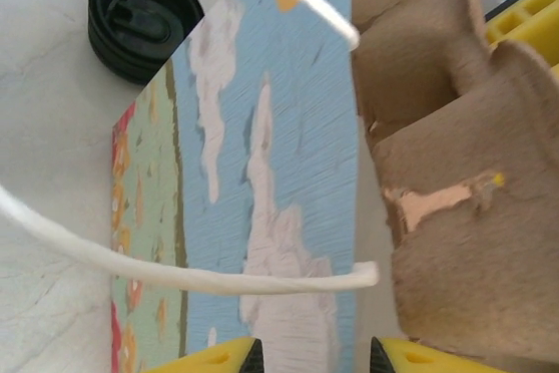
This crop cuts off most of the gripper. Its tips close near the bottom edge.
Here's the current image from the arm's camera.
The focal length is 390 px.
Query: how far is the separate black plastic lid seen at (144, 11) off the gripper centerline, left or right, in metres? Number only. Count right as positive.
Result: -0.144
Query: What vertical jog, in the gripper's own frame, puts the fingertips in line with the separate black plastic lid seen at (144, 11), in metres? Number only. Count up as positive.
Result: 0.078
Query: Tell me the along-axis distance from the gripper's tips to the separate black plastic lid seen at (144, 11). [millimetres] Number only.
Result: 305
